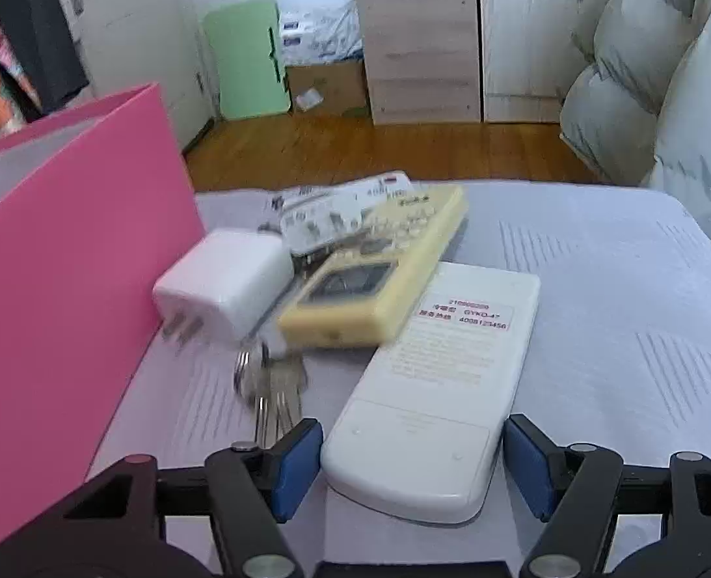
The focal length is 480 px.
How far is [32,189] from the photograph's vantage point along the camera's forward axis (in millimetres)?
154

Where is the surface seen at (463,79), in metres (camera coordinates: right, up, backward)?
(0.405, 0.830, -1.752)

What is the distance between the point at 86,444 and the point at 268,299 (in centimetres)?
11.1

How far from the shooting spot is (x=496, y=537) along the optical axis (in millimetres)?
127

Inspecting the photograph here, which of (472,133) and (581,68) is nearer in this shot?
(581,68)

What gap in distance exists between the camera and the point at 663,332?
185mm

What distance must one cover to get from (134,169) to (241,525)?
8.11 inches

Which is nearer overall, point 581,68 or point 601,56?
point 601,56

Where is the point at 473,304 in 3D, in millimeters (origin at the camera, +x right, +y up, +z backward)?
(45, -6, -181)

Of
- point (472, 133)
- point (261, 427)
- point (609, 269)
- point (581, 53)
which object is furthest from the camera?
point (472, 133)

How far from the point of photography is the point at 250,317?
222 mm

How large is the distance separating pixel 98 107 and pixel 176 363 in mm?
166

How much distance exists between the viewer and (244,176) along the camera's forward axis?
1.82 m

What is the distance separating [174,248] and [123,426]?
0.350 feet

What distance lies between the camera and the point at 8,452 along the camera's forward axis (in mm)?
140

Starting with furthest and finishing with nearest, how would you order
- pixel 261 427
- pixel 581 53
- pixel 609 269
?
1. pixel 581 53
2. pixel 609 269
3. pixel 261 427

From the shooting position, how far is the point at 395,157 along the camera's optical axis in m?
1.73

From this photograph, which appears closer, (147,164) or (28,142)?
(147,164)

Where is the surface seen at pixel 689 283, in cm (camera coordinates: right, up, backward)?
(17.2, 0.5, -20.8)

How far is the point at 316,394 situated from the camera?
192 mm

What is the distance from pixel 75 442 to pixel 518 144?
1783mm

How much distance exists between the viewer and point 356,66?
1.89 meters

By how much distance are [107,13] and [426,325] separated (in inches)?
76.63
